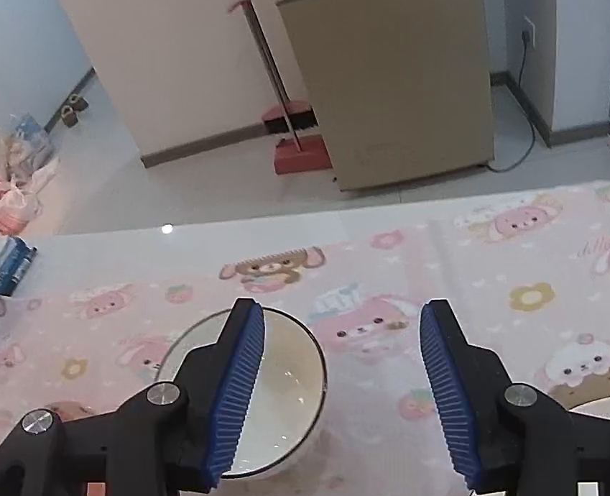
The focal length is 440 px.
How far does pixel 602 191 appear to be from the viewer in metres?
0.333

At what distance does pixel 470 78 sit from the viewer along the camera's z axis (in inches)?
43.67

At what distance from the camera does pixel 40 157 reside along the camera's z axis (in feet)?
8.021

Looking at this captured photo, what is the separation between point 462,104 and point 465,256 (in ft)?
3.251

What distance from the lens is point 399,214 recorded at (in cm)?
39.5

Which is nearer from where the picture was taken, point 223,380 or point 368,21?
point 223,380

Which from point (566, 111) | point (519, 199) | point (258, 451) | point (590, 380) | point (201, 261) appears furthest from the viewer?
point (566, 111)

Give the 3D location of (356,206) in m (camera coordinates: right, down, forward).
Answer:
(0.168, -0.136, 1.446)

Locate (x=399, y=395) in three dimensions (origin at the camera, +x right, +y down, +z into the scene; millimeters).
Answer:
(63, 103, 289)

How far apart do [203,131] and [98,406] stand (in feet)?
5.330

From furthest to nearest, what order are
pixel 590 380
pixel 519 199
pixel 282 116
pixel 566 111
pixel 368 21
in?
pixel 282 116 > pixel 566 111 > pixel 368 21 > pixel 519 199 > pixel 590 380

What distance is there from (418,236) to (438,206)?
0.129 feet

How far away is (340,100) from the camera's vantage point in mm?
1184

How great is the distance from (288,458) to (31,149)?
9.352ft

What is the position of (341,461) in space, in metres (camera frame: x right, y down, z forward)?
(0.022, 0.143, 0.269)

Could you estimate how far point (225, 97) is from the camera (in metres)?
1.681

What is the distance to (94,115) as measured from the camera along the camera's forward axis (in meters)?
2.711

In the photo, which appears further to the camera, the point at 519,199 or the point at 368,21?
the point at 368,21

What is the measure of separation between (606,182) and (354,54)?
0.874 metres

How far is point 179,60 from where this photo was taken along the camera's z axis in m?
1.558

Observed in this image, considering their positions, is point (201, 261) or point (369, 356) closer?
point (369, 356)

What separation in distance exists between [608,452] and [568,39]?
4.547 ft

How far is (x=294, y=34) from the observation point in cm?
102.9
